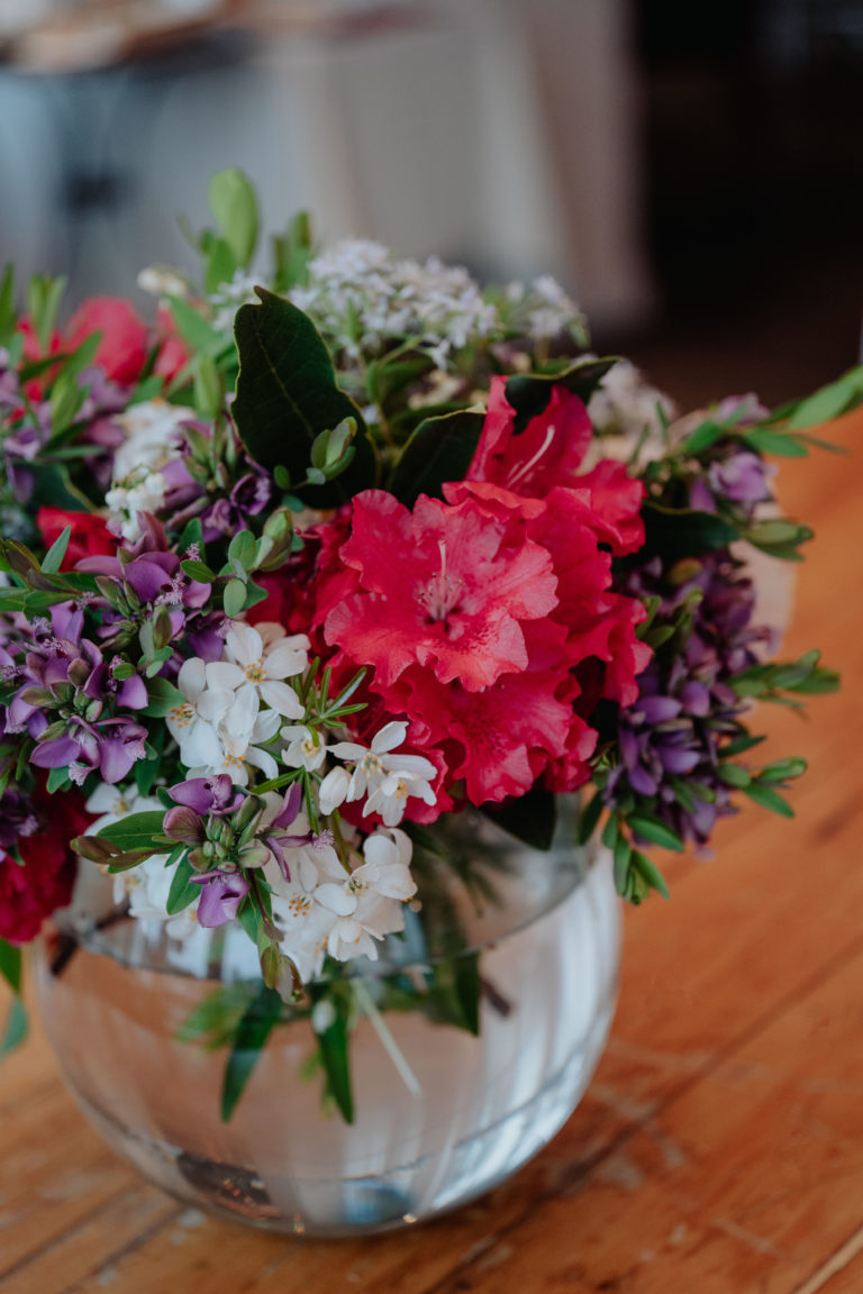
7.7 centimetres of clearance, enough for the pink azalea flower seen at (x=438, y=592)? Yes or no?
Yes.
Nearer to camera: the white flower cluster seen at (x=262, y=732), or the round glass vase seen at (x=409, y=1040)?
The white flower cluster.
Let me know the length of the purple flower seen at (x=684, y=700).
About 7.6 centimetres.
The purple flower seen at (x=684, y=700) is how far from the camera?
About 57.3 centimetres.
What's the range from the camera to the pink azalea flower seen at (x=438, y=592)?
About 53.3 centimetres.
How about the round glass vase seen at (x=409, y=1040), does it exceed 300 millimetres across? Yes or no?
No.
